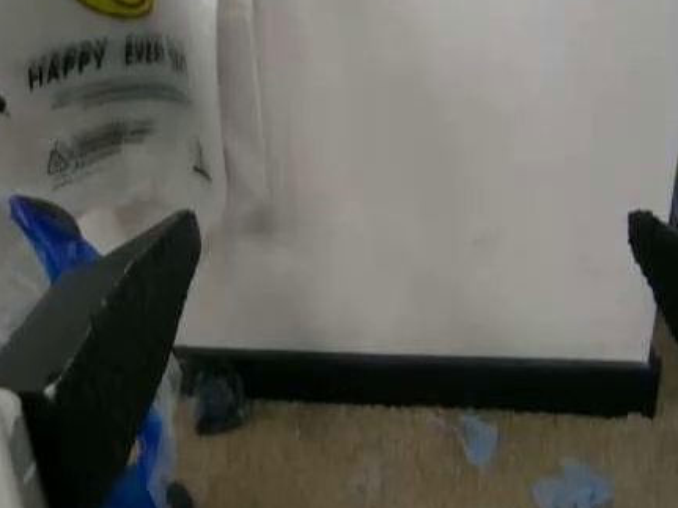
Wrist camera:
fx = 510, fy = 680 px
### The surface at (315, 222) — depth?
~21.2in

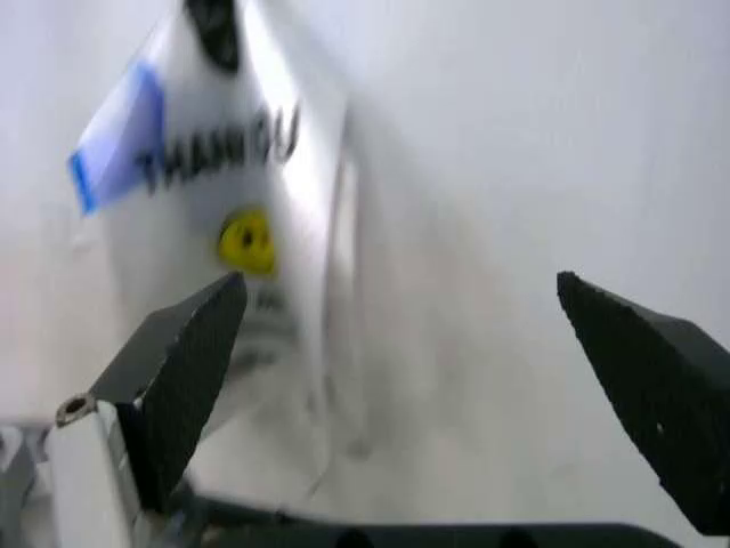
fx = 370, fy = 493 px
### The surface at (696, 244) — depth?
~12.6in

